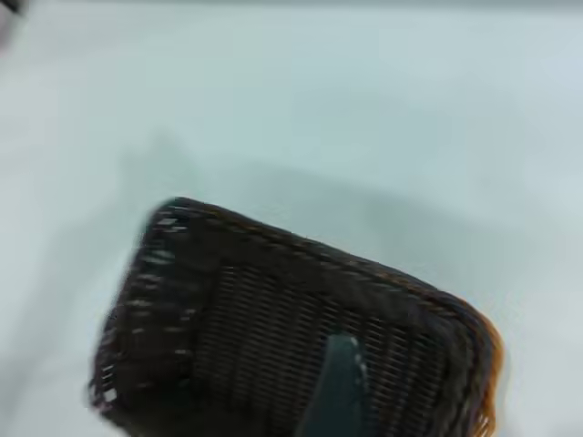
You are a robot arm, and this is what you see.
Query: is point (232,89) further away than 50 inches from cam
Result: No
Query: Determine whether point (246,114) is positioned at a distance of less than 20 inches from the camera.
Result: No
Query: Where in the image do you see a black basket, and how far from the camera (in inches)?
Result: (256,319), 22 inches
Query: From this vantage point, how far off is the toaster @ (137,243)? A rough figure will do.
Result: Not in frame
